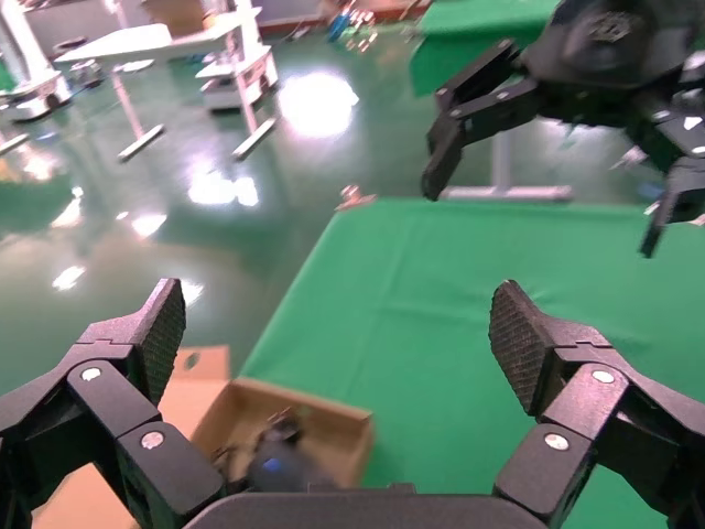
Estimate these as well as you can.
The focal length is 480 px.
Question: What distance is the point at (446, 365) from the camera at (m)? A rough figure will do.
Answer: 0.63 meters.

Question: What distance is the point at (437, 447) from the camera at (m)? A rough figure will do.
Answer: 0.54 meters.

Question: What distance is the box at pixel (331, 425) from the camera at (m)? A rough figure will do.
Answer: 0.54 meters.

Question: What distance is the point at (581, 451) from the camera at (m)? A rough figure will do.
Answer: 0.09 meters.

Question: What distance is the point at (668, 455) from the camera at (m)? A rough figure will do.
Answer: 0.10 meters.

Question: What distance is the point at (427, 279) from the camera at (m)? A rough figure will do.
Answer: 0.76 meters.

